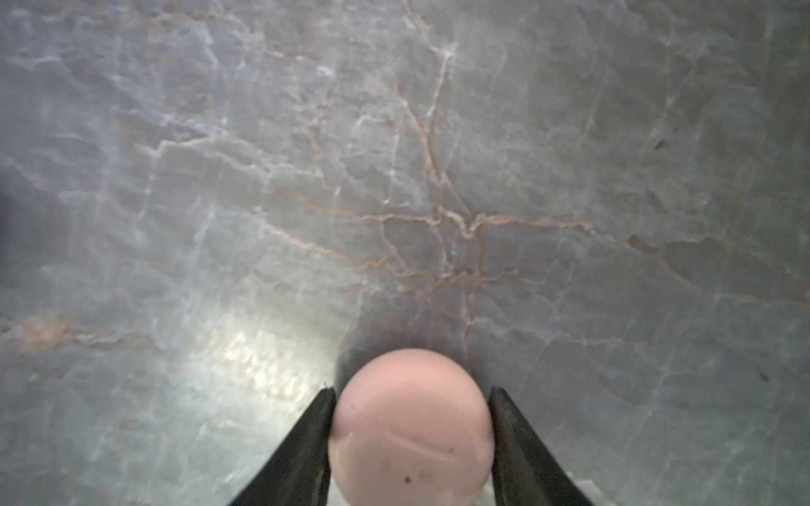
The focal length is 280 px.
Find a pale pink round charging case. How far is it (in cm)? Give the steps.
Pixel: (411, 440)
Edges: (332, 427), (492, 427)
Size in the image = 492 - 332 = 160 px
Physical size ≈ 4.6 cm
Distance = focal length · physical size / size in the image = 280 · 4.6 / 160 = 8.1 cm
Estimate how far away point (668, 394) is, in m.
0.10
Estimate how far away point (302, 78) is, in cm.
9.2
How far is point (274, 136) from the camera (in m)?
0.09
